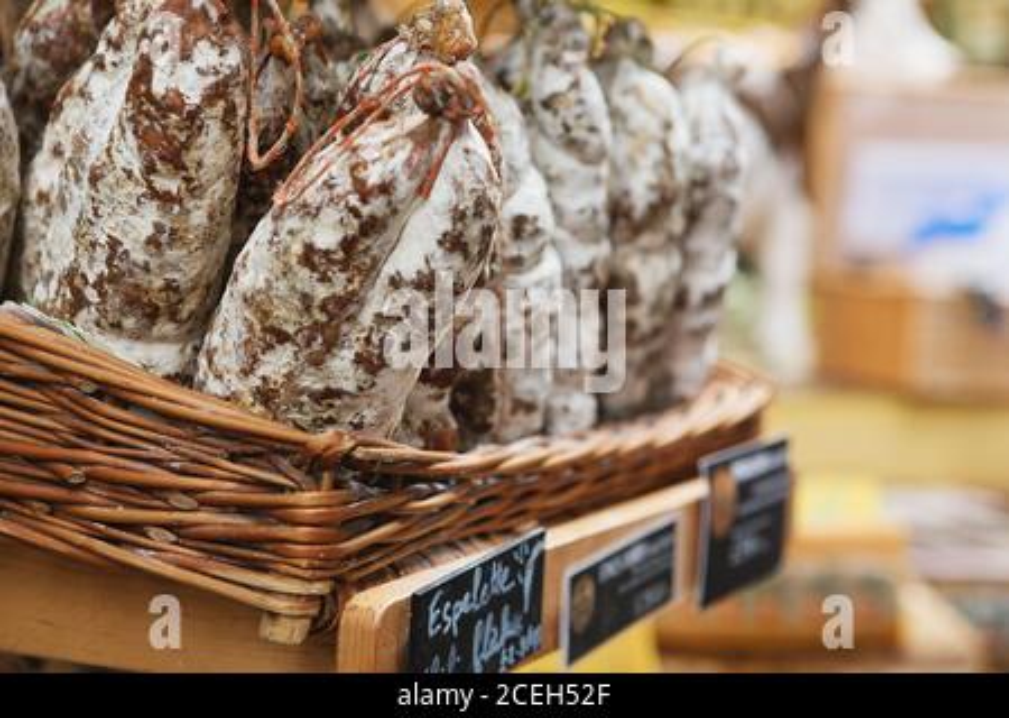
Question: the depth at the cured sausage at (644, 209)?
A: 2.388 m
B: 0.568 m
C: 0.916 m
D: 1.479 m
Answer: C

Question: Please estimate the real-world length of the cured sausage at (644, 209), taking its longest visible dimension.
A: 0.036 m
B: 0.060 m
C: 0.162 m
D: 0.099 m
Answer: C

